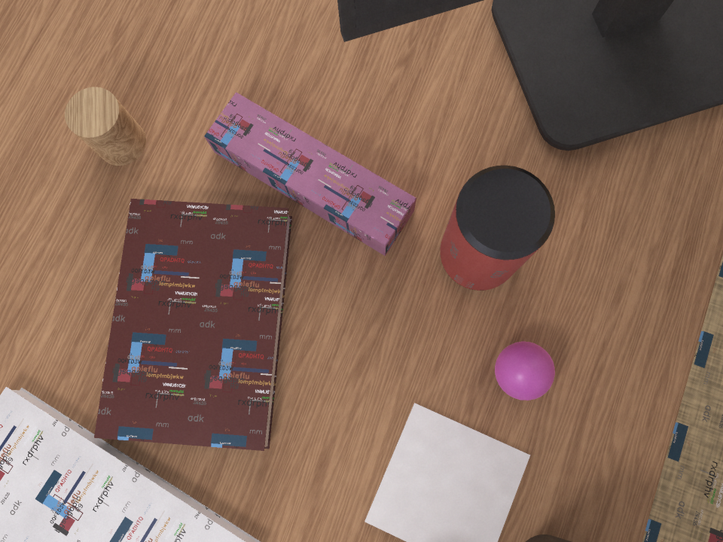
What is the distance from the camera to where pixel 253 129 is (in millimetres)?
528

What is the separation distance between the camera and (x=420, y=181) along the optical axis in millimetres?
553

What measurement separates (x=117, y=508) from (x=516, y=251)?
353 mm

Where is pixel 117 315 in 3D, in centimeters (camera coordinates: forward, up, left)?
(51.1, -3.6, 19.8)

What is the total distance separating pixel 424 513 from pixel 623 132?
14.22 inches

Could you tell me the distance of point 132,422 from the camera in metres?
0.493

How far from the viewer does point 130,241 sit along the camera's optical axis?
524mm

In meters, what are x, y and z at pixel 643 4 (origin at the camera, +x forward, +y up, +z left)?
(0.532, 0.224, -0.237)

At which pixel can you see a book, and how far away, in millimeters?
[196,325], 508 millimeters

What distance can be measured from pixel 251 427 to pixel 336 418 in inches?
2.69

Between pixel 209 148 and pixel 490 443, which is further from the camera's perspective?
pixel 209 148

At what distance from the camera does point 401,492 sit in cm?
49.7

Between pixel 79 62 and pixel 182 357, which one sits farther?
pixel 79 62

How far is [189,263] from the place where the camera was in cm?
51.9

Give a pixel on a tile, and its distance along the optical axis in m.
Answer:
[446,482], 0.497 m

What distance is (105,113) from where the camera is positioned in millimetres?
509

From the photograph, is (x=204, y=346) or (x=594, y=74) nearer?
(x=204, y=346)

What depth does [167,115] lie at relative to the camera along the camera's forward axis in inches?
22.56

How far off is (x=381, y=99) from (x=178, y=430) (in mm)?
331
